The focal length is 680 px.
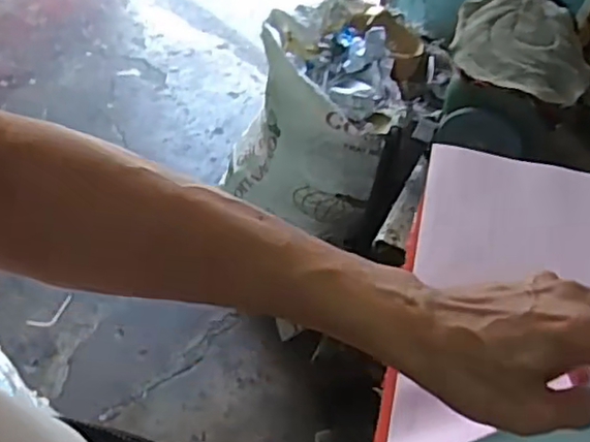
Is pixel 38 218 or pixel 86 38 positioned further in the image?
pixel 86 38

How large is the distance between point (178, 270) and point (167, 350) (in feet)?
4.395

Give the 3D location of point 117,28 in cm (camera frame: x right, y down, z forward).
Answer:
(-63.7, -69.1, 248.7)

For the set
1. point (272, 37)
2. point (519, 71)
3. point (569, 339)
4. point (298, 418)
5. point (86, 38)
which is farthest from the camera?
point (86, 38)

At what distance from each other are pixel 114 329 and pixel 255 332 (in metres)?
0.347

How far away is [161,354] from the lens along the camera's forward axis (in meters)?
1.627

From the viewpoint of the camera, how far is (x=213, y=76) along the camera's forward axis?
232.1 centimetres

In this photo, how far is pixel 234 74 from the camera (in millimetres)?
2334

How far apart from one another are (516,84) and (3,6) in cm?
226.0

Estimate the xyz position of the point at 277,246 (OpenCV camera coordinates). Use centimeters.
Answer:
(-0.9, 1.3, 34.4)

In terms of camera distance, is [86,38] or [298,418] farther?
[86,38]

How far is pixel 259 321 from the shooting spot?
63.92 inches

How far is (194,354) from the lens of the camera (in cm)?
162.7

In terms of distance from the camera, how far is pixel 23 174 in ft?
1.071

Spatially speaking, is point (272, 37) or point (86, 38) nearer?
point (272, 37)

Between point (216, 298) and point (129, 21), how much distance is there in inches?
93.12

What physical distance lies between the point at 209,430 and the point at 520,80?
3.296ft

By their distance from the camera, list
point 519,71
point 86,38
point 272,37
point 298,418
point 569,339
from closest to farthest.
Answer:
point 569,339 < point 519,71 < point 272,37 < point 298,418 < point 86,38

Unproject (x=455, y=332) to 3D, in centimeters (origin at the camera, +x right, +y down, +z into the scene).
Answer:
(7.9, 5.5, 33.0)

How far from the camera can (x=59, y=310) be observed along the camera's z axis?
5.467 ft

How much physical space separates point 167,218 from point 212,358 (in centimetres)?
131.7

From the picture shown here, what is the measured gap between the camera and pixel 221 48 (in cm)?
245.6

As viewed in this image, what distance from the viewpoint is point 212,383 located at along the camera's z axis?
61.42 inches
